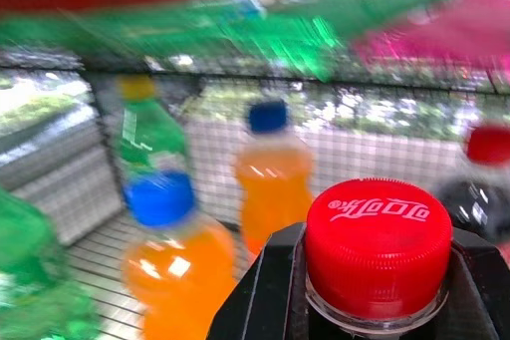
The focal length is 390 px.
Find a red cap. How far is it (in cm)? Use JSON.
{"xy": [380, 242], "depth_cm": 7.1}
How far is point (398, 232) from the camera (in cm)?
7.3
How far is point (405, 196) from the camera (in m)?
0.084
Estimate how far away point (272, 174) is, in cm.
27.9
